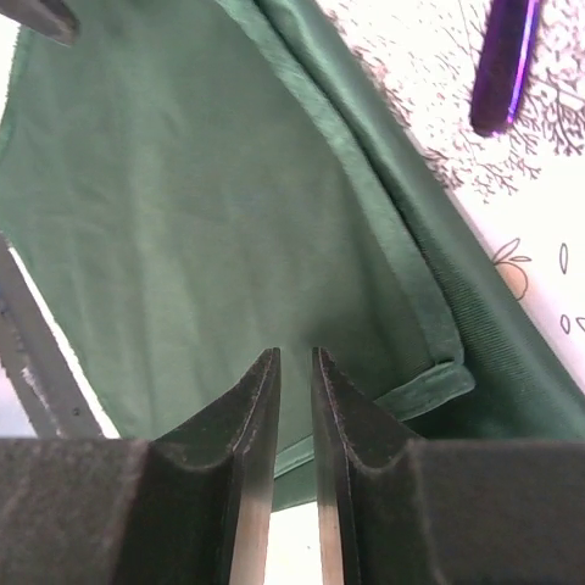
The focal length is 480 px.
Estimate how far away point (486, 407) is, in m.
0.127
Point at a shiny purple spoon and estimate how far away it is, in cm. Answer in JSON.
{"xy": [513, 18], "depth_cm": 9.8}
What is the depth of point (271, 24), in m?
0.135
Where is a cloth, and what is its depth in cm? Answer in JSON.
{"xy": [210, 194], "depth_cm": 17.1}
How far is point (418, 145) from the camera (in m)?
0.120
